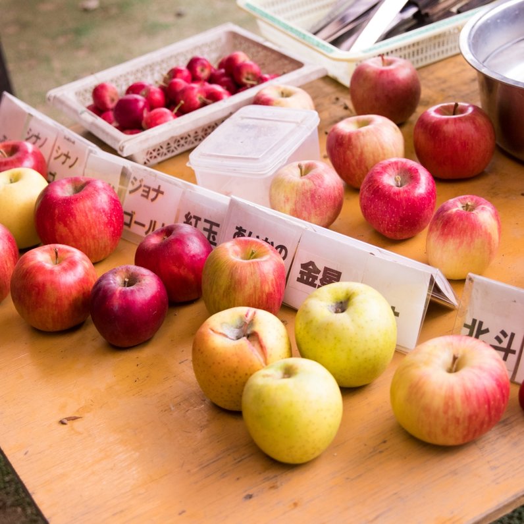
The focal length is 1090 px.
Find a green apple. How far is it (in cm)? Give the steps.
Position in the image: (292, 409)
Endpoints: (289, 358), (295, 463)
Size in the image = sqrt((295 - 289)**2 + (463 - 358)**2) = 105 px
Physical size ~ 8.6 cm
Depth = focal length * physical size / size in the image = 1090 * 8.6 / 105 = 89.3 cm
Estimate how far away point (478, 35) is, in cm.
122.7
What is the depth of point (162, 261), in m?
1.074
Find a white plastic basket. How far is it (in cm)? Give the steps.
Position in the image: (155, 71)
Endpoints: (76, 120), (321, 67)
Size in the image = sqrt((321 - 76)**2 + (120 - 67)**2) = 251 px
Physical size ~ 32.5 cm
Depth = focal length * physical size / size in the image = 1090 * 32.5 / 251 = 141.1 cm
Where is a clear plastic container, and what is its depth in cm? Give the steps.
Position in the image: (255, 149)
Endpoints: (197, 177), (319, 119)
Size in the image = sqrt((319 - 197)**2 + (177 - 119)**2) = 135 px
Physical size ~ 14.9 cm
Depth = focal length * physical size / size in the image = 1090 * 14.9 / 135 = 120.3 cm
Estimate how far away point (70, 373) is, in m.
1.028
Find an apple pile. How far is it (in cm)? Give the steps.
Position in the image: (176, 92)
Endpoints: (97, 114), (277, 75)
Size in the image = sqrt((277 - 97)**2 + (114 - 75)**2) = 184 px
Physical size ~ 23.7 cm
Depth = focal length * physical size / size in the image = 1090 * 23.7 / 184 = 140.4 cm
